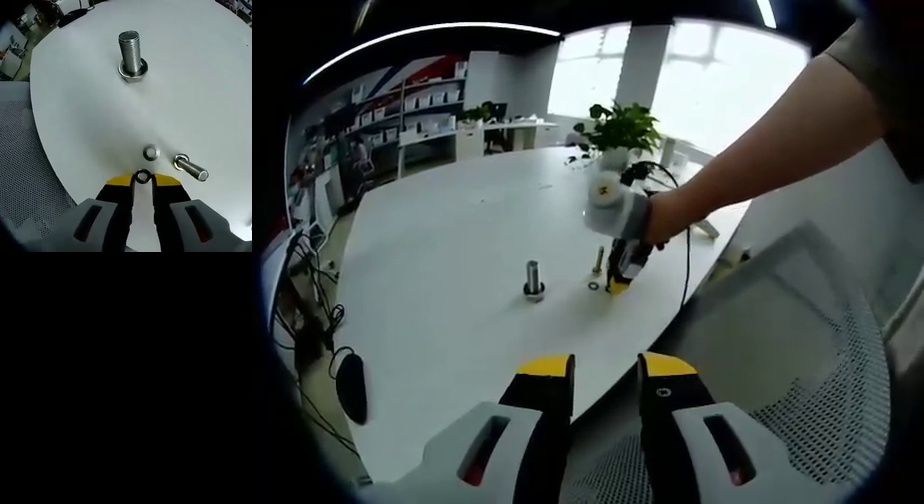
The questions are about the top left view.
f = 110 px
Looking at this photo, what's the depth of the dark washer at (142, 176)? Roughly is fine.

About 12 cm

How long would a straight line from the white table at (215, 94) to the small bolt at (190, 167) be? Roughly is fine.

About 12 cm

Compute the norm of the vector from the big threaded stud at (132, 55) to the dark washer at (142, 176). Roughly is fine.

About 13 cm

